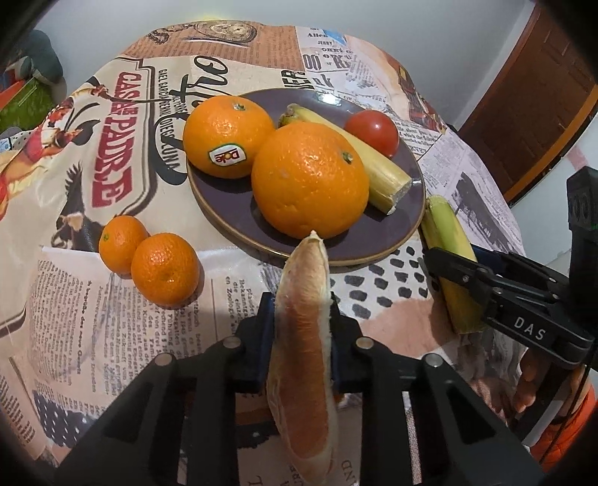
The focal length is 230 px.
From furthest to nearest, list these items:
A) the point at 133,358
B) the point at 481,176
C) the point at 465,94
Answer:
the point at 465,94
the point at 481,176
the point at 133,358

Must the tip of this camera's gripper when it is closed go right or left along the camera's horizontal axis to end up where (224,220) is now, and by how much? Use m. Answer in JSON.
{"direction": "left", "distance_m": 0.042}

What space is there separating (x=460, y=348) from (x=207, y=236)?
7.72 inches

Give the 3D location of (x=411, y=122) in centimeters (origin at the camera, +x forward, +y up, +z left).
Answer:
(27.8, 17.5, -16.6)

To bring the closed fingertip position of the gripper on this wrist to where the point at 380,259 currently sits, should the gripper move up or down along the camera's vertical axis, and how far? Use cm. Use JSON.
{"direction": "up", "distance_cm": 2.2}

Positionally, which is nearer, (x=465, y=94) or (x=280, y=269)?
(x=280, y=269)

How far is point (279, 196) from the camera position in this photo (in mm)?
103

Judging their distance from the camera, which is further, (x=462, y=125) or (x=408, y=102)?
(x=462, y=125)

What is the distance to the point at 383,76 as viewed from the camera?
1.020ft

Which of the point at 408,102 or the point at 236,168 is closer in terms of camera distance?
the point at 236,168

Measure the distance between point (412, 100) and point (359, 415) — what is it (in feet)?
1.445

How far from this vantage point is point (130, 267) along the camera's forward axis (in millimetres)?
100

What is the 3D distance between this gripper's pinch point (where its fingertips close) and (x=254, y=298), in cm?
2.6

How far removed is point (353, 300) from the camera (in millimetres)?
130

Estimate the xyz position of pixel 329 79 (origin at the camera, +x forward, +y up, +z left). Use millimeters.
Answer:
(313, 271, -50)

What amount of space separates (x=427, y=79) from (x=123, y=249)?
1925mm

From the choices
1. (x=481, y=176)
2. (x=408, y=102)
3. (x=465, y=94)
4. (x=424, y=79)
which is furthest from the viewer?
(x=465, y=94)

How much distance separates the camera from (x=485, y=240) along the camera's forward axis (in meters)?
0.197

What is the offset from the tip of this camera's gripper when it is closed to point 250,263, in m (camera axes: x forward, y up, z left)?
(0.001, 0.022, 0.028)

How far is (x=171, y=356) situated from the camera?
64 mm

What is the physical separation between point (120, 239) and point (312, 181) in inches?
4.11

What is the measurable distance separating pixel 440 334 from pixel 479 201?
0.203 m

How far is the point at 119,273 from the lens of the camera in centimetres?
10.1

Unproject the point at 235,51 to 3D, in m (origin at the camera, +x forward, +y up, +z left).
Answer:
(0.277, 0.322, 0.109)

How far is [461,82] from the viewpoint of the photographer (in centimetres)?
117.9

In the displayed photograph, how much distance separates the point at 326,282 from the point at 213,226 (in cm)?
7.9

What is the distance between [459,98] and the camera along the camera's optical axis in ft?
4.423
